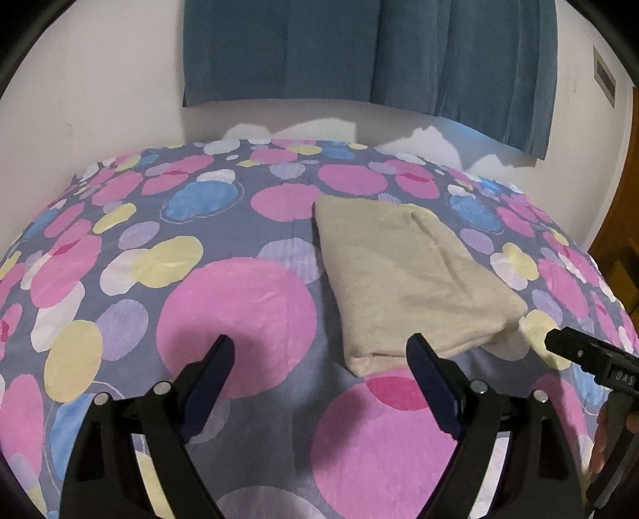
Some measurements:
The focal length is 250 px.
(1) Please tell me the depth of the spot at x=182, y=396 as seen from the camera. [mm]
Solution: around 64mm
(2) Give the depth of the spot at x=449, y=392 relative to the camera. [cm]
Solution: around 6.6cm
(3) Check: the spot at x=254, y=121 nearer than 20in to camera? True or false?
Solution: false
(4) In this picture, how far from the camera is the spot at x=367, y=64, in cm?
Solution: around 47.8cm
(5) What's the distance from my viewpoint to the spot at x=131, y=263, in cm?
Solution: around 25.4cm
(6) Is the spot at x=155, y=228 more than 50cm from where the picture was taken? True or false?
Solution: false
